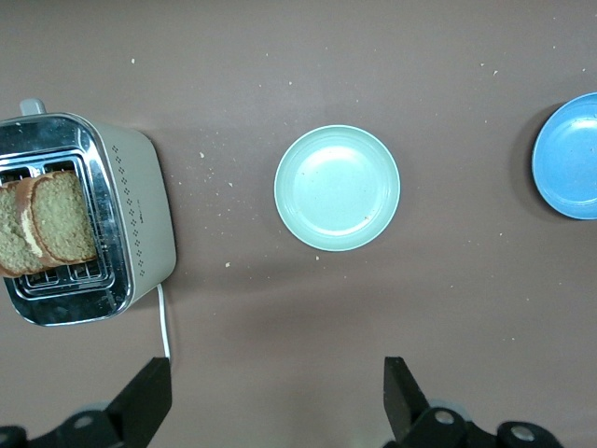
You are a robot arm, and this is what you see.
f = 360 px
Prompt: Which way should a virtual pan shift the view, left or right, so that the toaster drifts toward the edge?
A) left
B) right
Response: B

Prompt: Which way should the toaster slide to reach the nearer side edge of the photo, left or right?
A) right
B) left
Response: B

